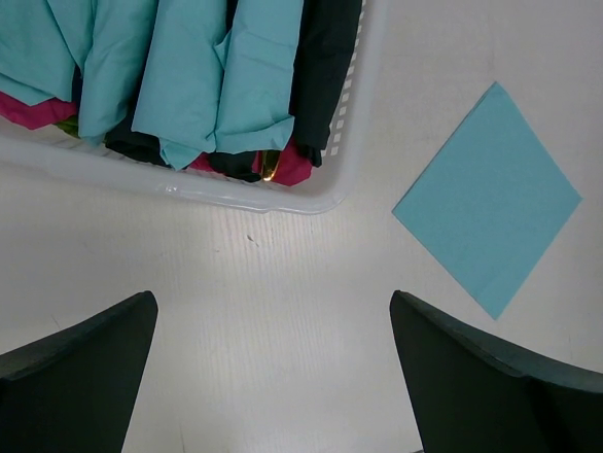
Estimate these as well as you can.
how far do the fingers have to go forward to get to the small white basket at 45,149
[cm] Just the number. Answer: 12.2
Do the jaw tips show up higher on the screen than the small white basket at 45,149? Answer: no
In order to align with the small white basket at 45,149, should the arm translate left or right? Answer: left
